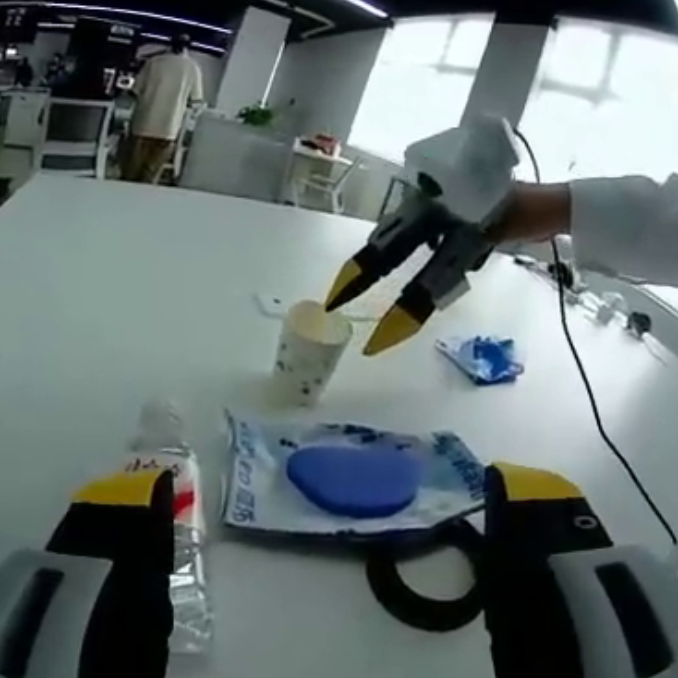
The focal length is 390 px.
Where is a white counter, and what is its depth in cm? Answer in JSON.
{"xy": [78, 305], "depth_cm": 37.6}
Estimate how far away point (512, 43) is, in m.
2.52
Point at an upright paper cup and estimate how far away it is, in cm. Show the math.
Location: (311, 351)
Opposite edges: (280, 337), (335, 366)
Span in the image = √((335 - 280)² + (366 - 337)²) = 62 px
True span ≈ 5.6 cm
Depth = focal length · true span / span in the image = 390 · 5.6 / 62 = 35.2 cm
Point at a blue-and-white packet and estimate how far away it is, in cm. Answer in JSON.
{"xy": [351, 477], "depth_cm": 27.7}
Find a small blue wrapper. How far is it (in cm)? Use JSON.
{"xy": [481, 357], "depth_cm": 55.3}
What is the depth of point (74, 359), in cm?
30.7
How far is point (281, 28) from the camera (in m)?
4.81
